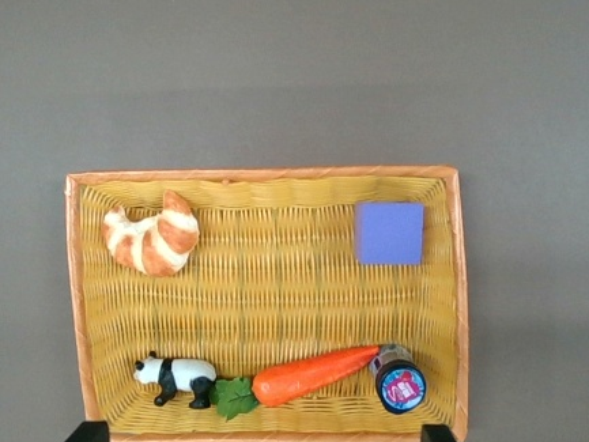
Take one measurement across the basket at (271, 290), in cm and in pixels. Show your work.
True size ≈ 39.4 cm
Opposite edges: (73, 311), (465, 303)
Apparent size = √((465 - 73)² + (311 - 303)²) = 392 px
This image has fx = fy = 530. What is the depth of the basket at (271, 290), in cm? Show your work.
Distance = focal length × true size / apparent size = 530 × 39.4 / 392 = 53.3 cm
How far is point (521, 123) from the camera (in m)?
0.577
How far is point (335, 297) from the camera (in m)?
0.588
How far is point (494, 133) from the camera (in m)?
0.578
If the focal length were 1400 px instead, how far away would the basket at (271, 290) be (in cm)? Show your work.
Distance = focal length × true size / apparent size = 1400 × 39.4 / 392 = 140.7 cm
